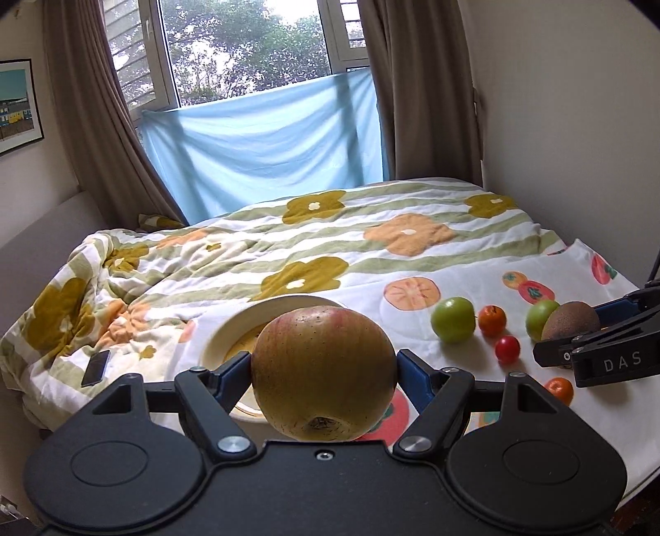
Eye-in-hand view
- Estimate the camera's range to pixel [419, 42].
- about 3.5 feet
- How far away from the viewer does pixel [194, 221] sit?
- about 5.4 feet
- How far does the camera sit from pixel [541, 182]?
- about 3.1 feet
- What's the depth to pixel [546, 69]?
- about 2.2 feet
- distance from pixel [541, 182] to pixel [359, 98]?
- about 3.2 feet
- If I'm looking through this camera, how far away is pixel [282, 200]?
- about 4.5 feet
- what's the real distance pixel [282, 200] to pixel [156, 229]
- about 2.5 feet
